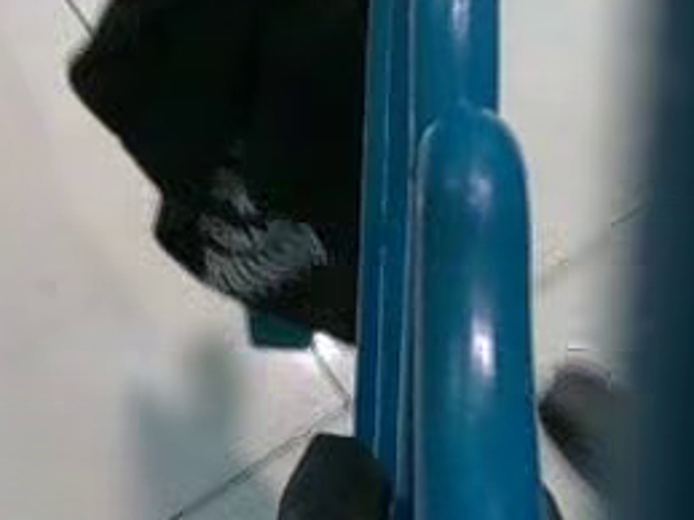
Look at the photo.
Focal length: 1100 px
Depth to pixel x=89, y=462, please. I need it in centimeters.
The estimated depth of pixel x=89, y=462 from the camera is 70.3 centimetres.
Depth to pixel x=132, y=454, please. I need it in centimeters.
The estimated depth of pixel x=132, y=454 from the camera is 70.7 centimetres.
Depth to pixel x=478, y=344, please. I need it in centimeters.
The estimated depth of pixel x=478, y=344 from the camera is 8.1 centimetres.
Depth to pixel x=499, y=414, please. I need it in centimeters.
The estimated depth of pixel x=499, y=414 from the camera is 7.8 centimetres.
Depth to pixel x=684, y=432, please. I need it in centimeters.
The estimated depth of pixel x=684, y=432 from the camera is 8.1 centimetres.
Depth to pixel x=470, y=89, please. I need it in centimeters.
The estimated depth of pixel x=470, y=89 from the camera is 9.5 centimetres.
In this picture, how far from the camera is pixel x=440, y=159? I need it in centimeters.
In this image, the depth of pixel x=440, y=159 is roughly 8.9 centimetres.
